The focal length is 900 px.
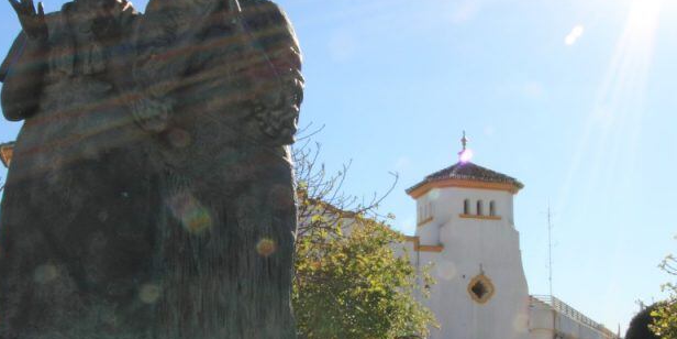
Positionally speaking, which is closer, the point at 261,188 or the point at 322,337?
the point at 261,188

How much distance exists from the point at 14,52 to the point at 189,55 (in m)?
0.76

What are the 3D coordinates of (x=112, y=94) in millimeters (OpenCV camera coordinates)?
(-897, -295, 3685)

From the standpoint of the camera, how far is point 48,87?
374cm

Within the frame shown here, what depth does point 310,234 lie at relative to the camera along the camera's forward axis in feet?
54.0

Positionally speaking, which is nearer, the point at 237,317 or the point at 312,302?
the point at 237,317

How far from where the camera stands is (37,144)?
3.59 m

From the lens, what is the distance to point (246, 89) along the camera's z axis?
12.2 ft

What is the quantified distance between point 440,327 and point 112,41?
2763 cm

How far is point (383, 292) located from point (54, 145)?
15.9 metres

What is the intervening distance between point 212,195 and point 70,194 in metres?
0.53

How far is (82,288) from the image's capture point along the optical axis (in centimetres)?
342

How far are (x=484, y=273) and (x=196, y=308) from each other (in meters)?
30.2

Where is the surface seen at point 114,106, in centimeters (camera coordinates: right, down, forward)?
(-88, -24, 364)

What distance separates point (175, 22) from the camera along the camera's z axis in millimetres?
3844

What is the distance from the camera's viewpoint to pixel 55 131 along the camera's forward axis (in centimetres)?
360

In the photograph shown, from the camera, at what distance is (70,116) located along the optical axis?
143 inches

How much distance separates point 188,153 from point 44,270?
2.34 feet

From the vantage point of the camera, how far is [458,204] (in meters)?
33.8

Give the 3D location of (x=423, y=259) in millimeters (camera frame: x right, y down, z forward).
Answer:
(3175, 3339, 33174)

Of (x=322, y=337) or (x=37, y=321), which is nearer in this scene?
(x=37, y=321)
